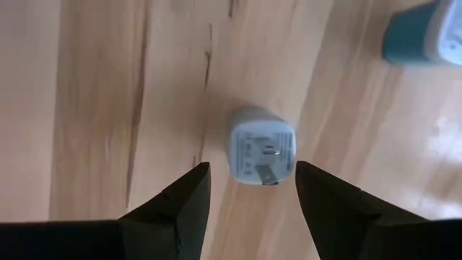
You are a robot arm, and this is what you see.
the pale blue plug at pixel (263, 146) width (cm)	3.1
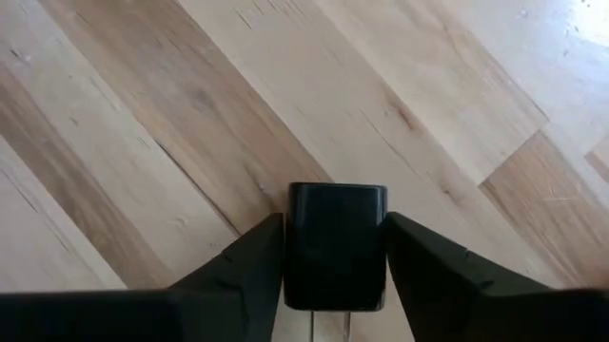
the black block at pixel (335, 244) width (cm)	3.2
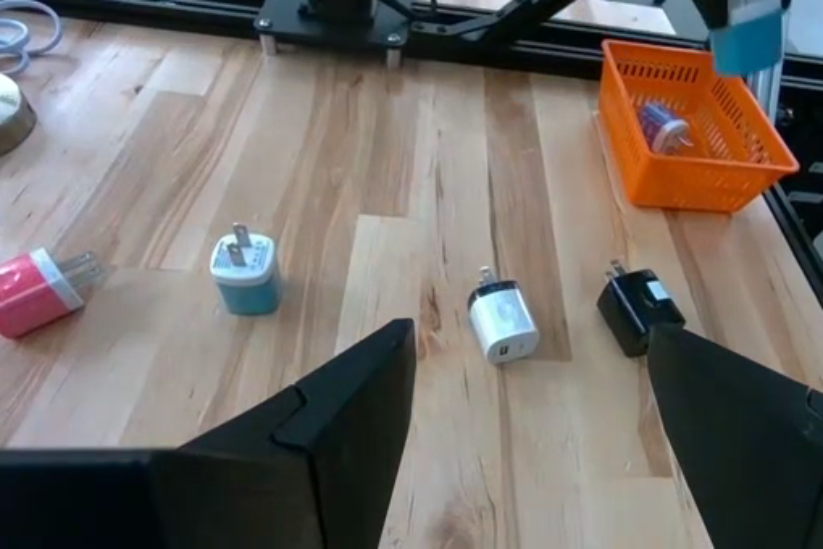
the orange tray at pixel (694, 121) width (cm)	12.9
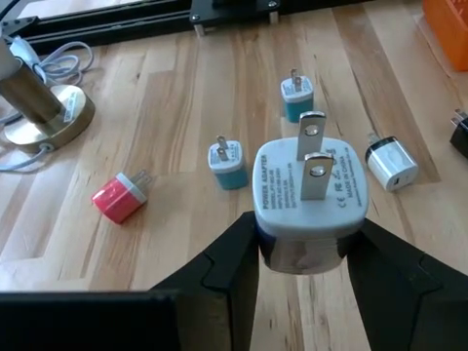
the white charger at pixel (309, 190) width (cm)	2.8
